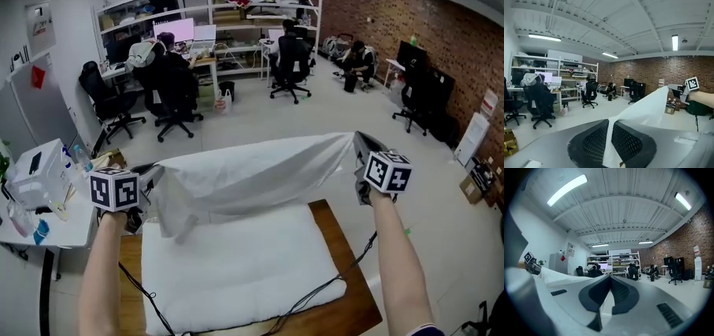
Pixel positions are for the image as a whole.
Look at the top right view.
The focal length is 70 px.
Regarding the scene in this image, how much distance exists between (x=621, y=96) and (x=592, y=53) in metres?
3.282

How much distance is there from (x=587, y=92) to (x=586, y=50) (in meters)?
2.619

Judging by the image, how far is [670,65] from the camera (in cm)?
284.0

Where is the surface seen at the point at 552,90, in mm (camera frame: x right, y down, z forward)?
(-1674, 196, 1859)

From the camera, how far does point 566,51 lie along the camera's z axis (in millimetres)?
3181

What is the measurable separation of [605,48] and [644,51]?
226.9cm

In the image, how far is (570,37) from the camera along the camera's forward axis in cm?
260.7

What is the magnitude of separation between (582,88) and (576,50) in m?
2.186

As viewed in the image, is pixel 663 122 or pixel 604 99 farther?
pixel 604 99

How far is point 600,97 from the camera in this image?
420.7 centimetres

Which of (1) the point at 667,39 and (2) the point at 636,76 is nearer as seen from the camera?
(1) the point at 667,39

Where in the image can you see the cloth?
(653, 105)

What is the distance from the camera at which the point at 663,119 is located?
192.5 centimetres

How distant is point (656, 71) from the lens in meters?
3.334

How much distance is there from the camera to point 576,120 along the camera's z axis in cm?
178.4

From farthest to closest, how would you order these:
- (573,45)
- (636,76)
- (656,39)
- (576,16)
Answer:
(636,76) → (573,45) → (656,39) → (576,16)

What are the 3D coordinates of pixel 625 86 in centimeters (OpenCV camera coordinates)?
(94.9, 15.3, 404.1)

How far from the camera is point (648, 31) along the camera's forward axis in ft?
6.467
